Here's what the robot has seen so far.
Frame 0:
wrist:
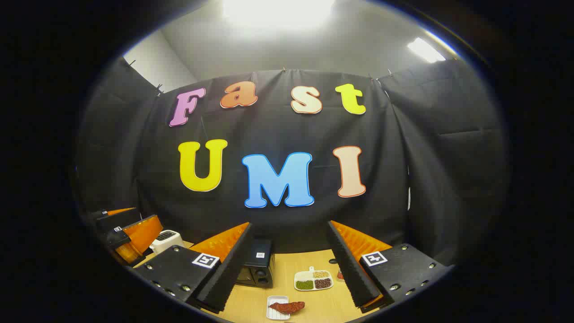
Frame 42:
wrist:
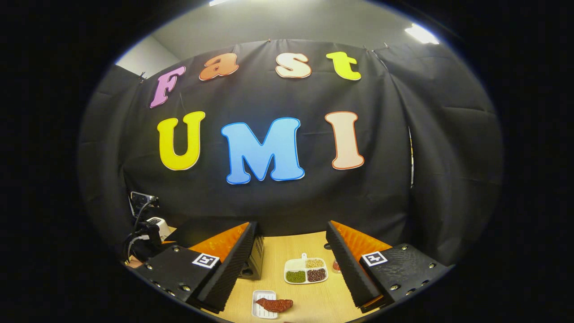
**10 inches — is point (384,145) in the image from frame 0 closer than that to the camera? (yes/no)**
no

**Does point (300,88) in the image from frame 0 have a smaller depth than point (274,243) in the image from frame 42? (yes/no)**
no

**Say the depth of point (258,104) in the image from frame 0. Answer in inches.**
28 inches

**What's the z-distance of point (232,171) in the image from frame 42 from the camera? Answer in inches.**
23 inches

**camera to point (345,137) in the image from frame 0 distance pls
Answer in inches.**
28 inches

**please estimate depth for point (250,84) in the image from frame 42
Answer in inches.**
22 inches

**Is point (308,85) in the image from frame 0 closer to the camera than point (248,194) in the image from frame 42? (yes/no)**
no

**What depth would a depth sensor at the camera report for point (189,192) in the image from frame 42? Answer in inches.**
22 inches

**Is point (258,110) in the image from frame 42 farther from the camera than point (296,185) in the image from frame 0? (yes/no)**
no

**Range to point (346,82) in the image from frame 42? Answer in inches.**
23 inches

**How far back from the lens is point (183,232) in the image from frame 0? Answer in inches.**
23 inches

